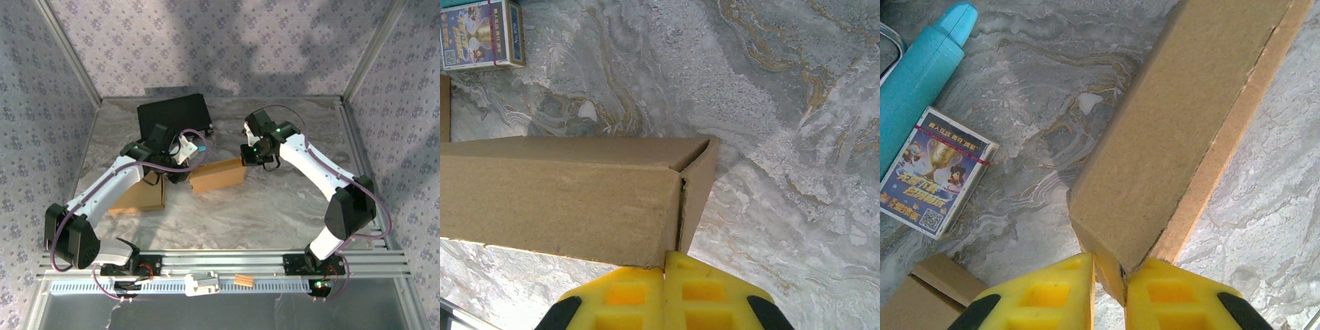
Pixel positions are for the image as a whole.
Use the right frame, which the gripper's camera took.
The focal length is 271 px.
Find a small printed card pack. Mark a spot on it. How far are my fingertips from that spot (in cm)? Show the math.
Where the fingertips would meet: at (1107, 267), depth ≈ 9.3 cm
Small printed card pack: at (935, 172), depth ≈ 20.9 cm
Ahead = object depth − fingertip depth = 20.9 − 9.3 = 11.6 cm
Right of the fingertips ≈ -13.2 cm
Down from the fingertips ≈ -2.9 cm
Distance = √(ahead² + right² + down²) = √(11.6² + (-13.2)² + (-2.9)²) = 17.8 cm
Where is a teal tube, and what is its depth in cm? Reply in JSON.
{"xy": [921, 65], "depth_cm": 20.1}
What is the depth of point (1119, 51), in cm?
24.6
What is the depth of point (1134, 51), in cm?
24.7
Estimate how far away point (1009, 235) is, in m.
0.230
